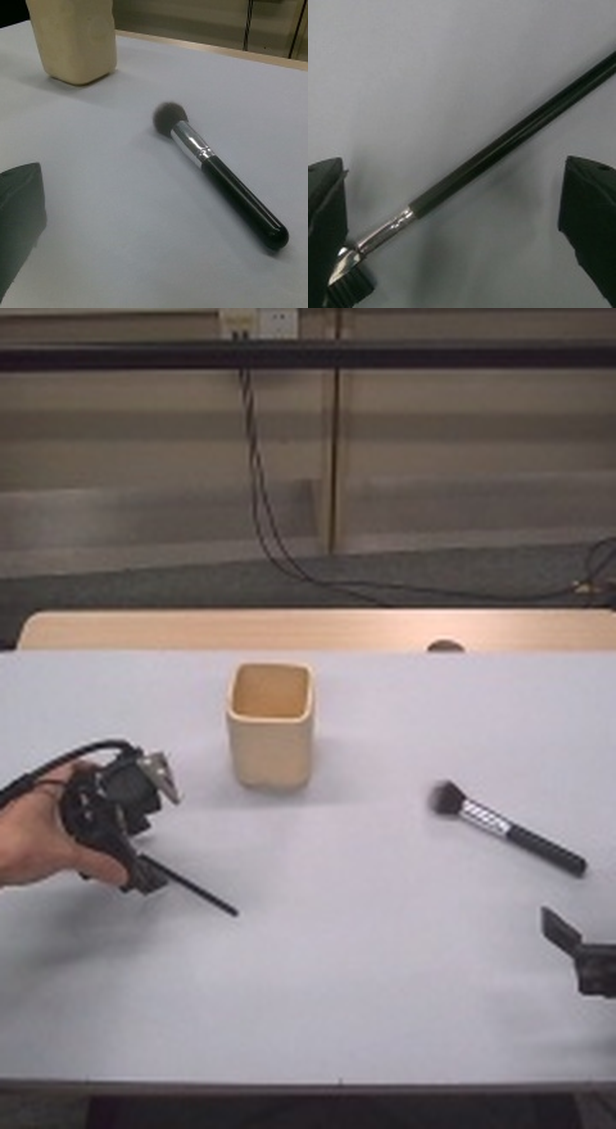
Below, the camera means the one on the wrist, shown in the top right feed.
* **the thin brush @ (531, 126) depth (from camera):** 114 mm.
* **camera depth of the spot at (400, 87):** 114 mm.
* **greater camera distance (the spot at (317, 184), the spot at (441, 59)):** The spot at (441, 59).
